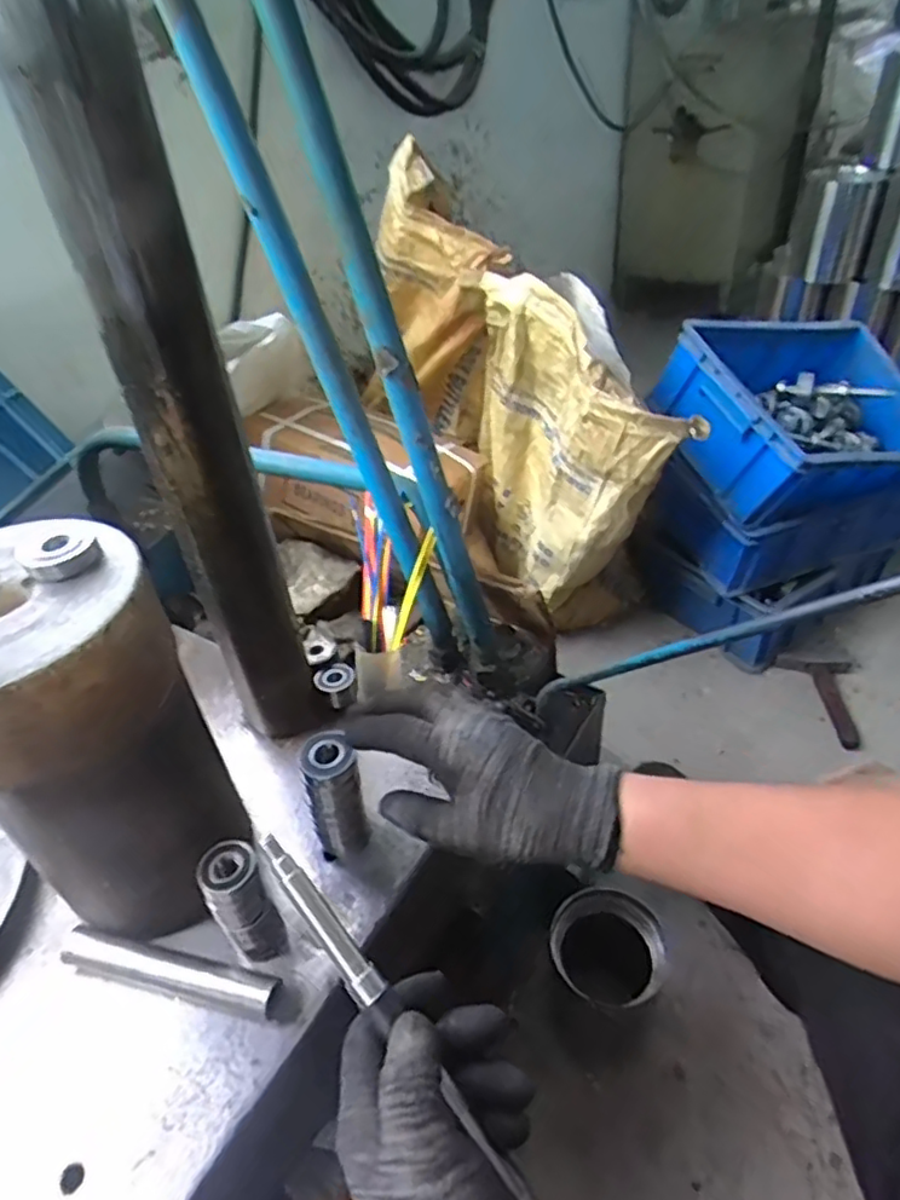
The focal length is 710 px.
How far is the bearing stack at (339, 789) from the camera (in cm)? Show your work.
Edges: (320, 733), (343, 860)
Actual span ~ 9.2 cm
Apparent span = sqrt((343 - 320)**2 + (860 - 733)**2) = 129 px
Depth = focal length * actual span / apparent span = 710 * 9.2 / 129 = 50.6 cm
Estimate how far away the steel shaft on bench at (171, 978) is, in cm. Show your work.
Edges: (63, 944), (277, 1000)
Actual span ~ 14.3 cm
Apparent span = sqrt((277 - 63)**2 + (1000 - 944)**2) = 221 px
Depth = focal length * actual span / apparent span = 710 * 14.3 / 221 = 45.9 cm
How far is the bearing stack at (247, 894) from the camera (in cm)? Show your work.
Edges: (218, 843), (265, 962)
Actual span ~ 8.2 cm
Apparent span = sqrt((265 - 218)**2 + (962 - 843)**2) = 128 px
Depth = focal length * actual span / apparent span = 710 * 8.2 / 128 = 45.5 cm
